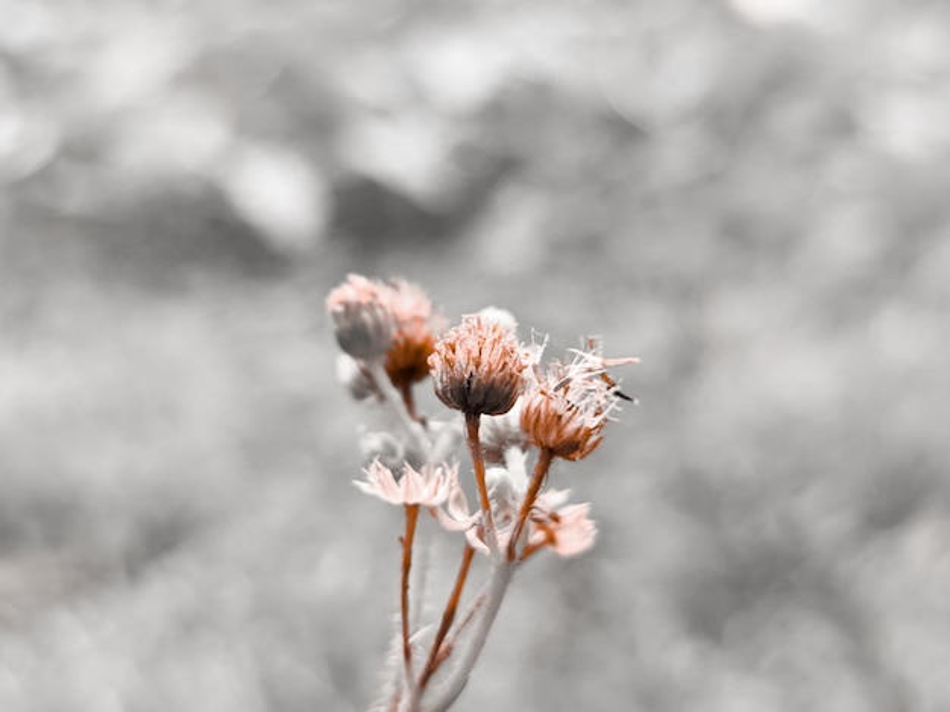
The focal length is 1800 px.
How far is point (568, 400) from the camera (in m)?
0.163
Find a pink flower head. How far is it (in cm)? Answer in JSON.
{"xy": [571, 406], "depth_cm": 16.3}
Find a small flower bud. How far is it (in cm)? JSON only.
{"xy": [410, 333], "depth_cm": 18.5}
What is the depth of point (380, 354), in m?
0.181
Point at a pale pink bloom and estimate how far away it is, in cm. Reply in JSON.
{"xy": [410, 483], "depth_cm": 16.3}
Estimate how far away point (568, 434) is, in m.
0.162
